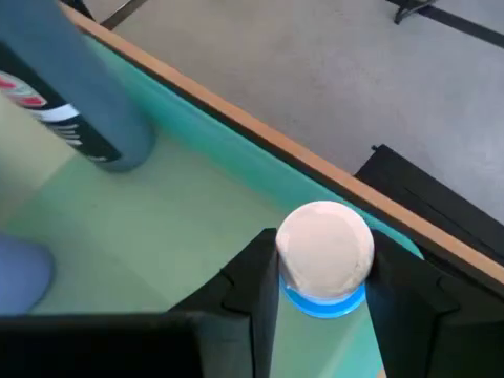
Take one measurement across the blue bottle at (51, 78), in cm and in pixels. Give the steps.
Real span ≈ 4.4 cm
Edge pixels: (28, 109), (82, 39)
Span in the image = √((82 − 28)² + (109 − 39)²) = 88 px
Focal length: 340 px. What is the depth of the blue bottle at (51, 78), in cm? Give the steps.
Distance from the camera = focal length × real span / span in the image = 340 × 4.4 / 88 = 17.0 cm
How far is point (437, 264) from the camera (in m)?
0.20
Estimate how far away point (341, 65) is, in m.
1.33
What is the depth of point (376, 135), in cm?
121.2
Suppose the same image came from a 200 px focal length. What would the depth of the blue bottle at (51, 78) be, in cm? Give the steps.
Distance from the camera = focal length × real span / span in the image = 200 × 4.4 / 88 = 10.0 cm
